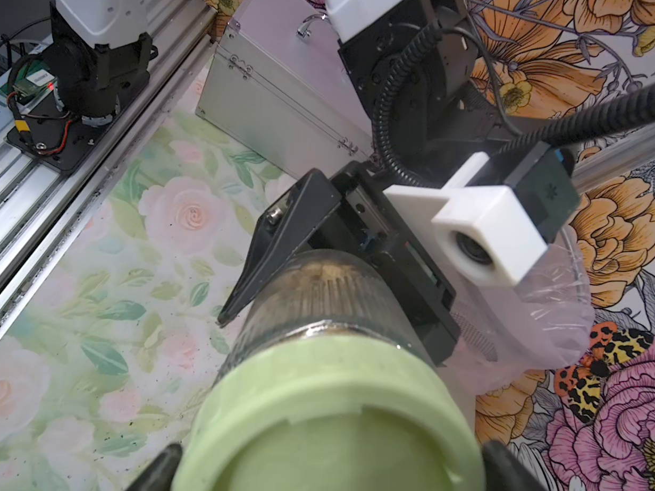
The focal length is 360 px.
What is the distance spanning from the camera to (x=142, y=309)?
426 mm

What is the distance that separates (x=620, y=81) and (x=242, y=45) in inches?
23.34

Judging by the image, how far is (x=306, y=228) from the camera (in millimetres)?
171

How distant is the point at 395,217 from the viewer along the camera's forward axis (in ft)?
0.653

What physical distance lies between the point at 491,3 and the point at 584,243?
424 mm

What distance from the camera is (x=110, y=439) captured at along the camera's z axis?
36.8 centimetres

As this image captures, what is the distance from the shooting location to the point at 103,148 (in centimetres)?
46.9

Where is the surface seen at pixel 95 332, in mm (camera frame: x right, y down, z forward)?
(-255, 90, 394)

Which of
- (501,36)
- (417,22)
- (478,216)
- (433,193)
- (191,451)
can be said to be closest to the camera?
(191,451)

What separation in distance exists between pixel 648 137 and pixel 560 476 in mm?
549

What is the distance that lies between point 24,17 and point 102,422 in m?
0.484

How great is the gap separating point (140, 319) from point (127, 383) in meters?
0.067

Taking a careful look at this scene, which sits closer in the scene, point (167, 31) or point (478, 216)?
point (478, 216)

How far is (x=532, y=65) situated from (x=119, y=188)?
2.137 feet

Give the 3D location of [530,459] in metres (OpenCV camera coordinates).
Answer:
(0.327, 0.321, 0.562)

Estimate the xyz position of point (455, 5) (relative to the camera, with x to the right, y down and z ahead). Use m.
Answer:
(0.076, -0.133, 0.214)

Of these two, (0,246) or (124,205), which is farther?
(124,205)

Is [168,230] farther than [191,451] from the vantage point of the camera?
Yes

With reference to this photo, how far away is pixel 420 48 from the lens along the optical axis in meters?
0.202

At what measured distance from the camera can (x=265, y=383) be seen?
72 mm

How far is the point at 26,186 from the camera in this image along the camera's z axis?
40.9cm

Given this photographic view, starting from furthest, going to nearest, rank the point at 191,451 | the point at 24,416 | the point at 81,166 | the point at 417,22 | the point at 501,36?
the point at 501,36 > the point at 81,166 > the point at 24,416 > the point at 417,22 > the point at 191,451

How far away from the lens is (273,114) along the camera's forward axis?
52.6cm
